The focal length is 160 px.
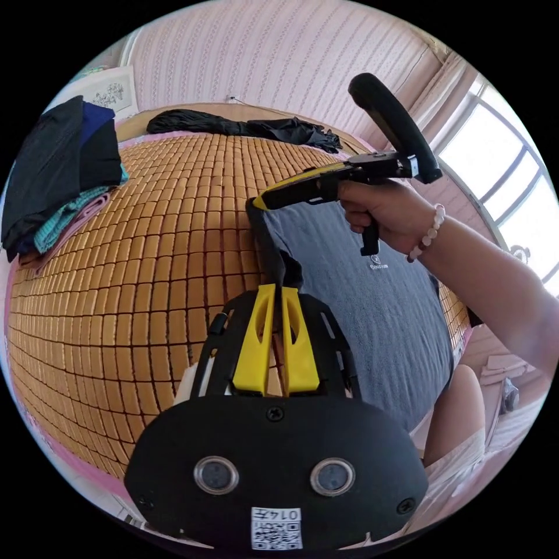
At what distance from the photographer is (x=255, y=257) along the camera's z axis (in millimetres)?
221

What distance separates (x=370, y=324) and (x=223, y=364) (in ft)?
0.770

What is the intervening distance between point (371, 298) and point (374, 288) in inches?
0.97

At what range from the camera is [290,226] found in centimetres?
26.5

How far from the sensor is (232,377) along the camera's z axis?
0.061m

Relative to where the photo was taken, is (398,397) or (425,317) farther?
(425,317)

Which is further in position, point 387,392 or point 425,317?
point 425,317

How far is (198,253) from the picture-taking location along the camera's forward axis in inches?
7.79

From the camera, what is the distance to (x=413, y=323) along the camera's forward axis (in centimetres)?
26.5

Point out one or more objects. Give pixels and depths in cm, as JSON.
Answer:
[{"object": "bamboo mat", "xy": [145, 262], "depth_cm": 17.1}, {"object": "gray short sleeve", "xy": [372, 314], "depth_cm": 24.0}]

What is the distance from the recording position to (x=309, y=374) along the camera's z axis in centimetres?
6.3

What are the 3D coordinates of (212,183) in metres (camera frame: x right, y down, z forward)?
(-0.133, -0.194, 0.261)

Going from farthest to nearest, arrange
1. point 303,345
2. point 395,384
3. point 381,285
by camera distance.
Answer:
point 381,285
point 395,384
point 303,345

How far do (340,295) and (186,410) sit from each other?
0.230 meters

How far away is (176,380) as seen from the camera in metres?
0.131

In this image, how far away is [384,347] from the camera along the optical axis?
220mm

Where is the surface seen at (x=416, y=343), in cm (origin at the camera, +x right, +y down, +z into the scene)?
(26.3, 11.5, 24.6)

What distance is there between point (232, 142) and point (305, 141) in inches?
11.84
